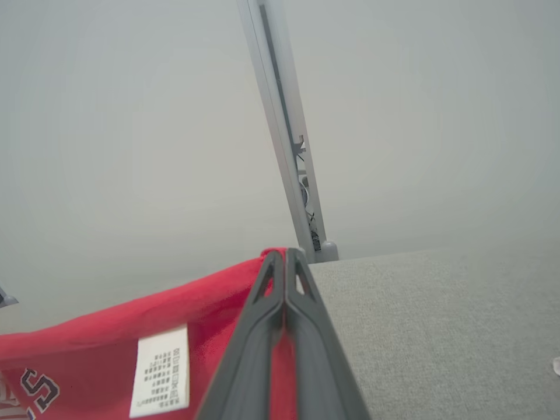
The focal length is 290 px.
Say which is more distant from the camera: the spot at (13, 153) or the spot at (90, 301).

I'd go with the spot at (13, 153).

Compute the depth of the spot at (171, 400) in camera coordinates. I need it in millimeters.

Looks like 101 millimetres.

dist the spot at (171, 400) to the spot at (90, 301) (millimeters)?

Best guess: 468 millimetres.

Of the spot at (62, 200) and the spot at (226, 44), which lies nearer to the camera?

the spot at (226, 44)

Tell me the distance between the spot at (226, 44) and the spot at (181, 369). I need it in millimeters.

Looks like 597 millimetres.

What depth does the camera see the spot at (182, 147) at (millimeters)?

I'd estimate 655 millimetres.

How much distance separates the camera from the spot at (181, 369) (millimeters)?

Estimated at 106 millimetres.

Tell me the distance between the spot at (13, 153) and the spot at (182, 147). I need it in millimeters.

It's about 438 millimetres.

